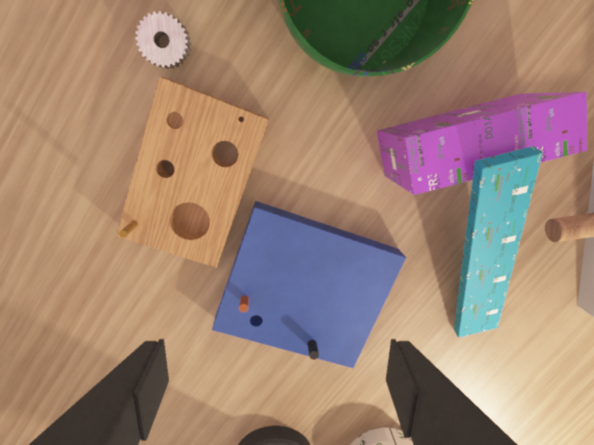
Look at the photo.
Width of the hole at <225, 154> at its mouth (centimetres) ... 2.2 cm
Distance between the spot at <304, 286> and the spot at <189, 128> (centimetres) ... 17.0 cm
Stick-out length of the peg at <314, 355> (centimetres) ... 1.8 cm
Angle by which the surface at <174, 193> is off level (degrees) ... 0°
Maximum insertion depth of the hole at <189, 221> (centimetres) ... 1.7 cm
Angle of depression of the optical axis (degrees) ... 72°
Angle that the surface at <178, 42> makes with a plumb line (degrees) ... 90°
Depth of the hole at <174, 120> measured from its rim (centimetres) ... 0.8 cm
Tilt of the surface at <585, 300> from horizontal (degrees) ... 90°
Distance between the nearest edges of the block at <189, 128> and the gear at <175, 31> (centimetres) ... 0.7 cm
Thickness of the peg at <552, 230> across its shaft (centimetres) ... 2.0 cm
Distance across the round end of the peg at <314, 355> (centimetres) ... 0.9 cm
